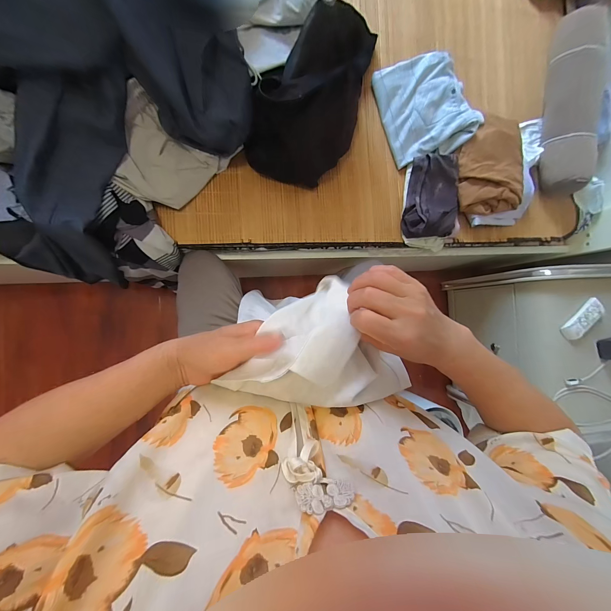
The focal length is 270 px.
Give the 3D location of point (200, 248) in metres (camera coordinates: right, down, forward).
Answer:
(-0.250, -0.135, 0.646)

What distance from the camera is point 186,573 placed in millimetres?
168

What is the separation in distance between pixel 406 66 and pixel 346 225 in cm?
43.2

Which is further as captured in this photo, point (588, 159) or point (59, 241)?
point (588, 159)

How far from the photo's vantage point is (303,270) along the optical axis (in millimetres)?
1093

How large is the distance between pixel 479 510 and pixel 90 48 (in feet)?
2.545

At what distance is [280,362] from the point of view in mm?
261

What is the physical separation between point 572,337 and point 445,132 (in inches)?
25.62

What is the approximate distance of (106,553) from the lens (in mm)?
169

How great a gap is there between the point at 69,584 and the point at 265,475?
0.127 metres

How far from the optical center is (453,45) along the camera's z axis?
767mm

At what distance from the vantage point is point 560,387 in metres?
0.756

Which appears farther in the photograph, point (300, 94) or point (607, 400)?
point (607, 400)

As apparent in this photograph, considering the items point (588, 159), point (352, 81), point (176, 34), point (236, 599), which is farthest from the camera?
point (588, 159)

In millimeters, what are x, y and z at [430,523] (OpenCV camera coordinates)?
(93, 163, 203)

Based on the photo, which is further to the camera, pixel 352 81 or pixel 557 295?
pixel 557 295

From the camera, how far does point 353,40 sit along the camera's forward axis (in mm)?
561

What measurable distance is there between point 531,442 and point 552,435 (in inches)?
1.20

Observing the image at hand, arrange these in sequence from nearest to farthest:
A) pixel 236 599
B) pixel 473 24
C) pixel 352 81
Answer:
pixel 236 599 < pixel 352 81 < pixel 473 24

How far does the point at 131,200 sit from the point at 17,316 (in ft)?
2.496

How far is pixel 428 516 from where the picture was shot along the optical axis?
8.27 inches

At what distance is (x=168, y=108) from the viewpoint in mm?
497

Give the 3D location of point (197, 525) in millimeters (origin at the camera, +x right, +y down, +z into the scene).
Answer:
(-76, 155, 191)
